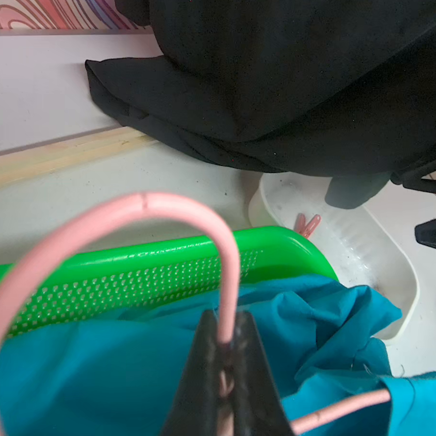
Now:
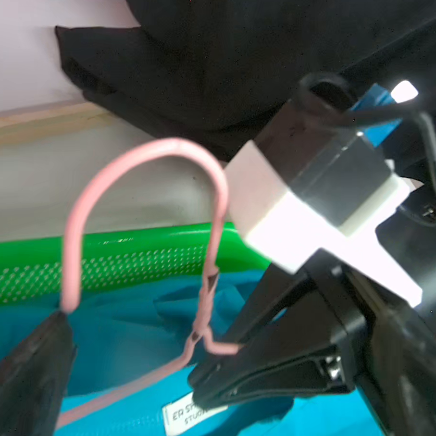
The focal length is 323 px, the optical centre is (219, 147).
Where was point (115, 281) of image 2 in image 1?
[171, 293]
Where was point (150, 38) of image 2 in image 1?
[175, 64]
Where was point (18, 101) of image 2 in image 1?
[55, 131]
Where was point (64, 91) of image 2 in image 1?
[97, 119]
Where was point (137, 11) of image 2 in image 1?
[162, 39]
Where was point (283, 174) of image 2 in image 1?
moved
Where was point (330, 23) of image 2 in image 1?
[358, 26]
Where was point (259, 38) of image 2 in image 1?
[290, 48]
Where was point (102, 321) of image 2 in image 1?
[168, 330]
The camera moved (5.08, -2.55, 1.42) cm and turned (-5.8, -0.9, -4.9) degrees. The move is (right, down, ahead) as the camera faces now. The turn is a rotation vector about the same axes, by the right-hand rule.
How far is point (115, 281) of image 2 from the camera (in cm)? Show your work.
Match in image 1: (171, 293)
Lens distortion: small, but non-square pixels can throw off triangulation
Depth: about 32.3 cm
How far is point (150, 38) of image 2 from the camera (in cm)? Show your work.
Match in image 1: (175, 64)
Lens distortion: small, but non-square pixels can throw off triangulation
Depth: about 44.6 cm
